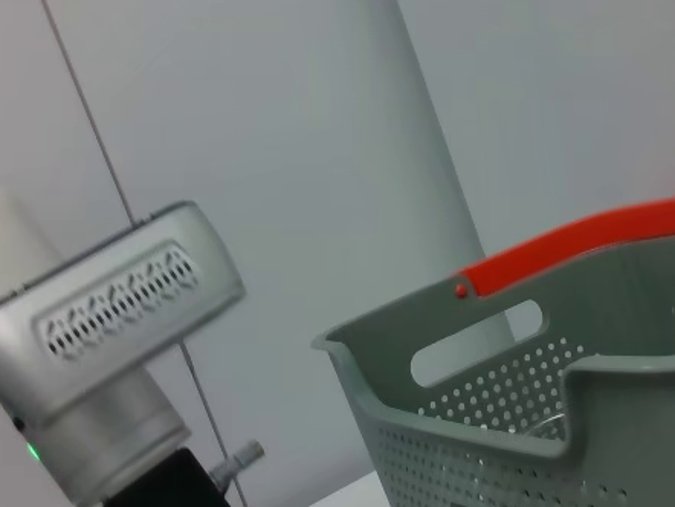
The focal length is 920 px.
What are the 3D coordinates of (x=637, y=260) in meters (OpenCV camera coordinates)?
(0.210, 0.005, 0.640)

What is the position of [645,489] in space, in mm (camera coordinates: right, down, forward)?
(106, 81, 312)

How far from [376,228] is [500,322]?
172 mm

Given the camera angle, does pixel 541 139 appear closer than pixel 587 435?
No

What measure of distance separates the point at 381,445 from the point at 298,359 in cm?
40.8

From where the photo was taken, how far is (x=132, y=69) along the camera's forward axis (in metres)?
0.87

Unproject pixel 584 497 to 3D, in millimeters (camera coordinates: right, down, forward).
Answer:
(93, 92, 344)

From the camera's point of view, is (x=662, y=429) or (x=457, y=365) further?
(x=457, y=365)

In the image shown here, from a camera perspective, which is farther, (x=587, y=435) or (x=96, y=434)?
(x=96, y=434)

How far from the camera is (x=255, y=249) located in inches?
35.82

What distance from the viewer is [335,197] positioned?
3.096 ft

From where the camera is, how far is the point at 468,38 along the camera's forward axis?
83.0 centimetres

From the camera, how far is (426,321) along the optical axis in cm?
62.1

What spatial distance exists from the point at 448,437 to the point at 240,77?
22.80 inches

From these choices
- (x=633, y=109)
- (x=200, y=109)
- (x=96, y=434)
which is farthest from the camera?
(x=200, y=109)

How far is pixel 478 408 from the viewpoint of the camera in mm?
627

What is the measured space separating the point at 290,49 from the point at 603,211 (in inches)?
15.83

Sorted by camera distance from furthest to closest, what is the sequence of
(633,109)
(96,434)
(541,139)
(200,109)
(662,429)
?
(200,109), (541,139), (633,109), (96,434), (662,429)

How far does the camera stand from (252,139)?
35.95 inches

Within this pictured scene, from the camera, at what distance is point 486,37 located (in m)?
0.80

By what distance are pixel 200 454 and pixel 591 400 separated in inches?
24.54

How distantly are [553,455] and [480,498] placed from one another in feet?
0.29

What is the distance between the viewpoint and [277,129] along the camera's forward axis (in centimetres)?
92.3
